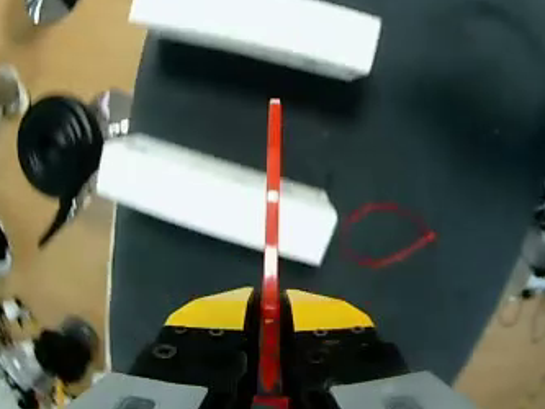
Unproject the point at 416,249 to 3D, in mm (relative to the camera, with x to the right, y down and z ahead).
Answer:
(223, 77, 509)

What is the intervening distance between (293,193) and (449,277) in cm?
32.2

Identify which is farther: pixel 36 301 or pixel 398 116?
pixel 36 301

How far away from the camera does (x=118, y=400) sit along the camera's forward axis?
0.173 feet

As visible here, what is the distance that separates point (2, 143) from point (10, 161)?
0.334 feet

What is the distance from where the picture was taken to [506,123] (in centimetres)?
45.1

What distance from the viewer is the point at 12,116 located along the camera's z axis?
1246mm

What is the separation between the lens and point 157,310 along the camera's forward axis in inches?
21.53

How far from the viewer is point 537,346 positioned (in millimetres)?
1471

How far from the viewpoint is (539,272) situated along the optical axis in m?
0.992

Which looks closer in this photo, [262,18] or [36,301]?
[262,18]

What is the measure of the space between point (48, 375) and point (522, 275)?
2317 millimetres

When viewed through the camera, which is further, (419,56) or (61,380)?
(61,380)

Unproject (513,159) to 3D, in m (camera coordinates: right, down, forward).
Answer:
(0.394, -0.056, 0.467)

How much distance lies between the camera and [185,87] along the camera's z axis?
1.479ft

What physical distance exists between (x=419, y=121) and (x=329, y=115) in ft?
0.439

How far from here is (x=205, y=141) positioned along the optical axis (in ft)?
1.544
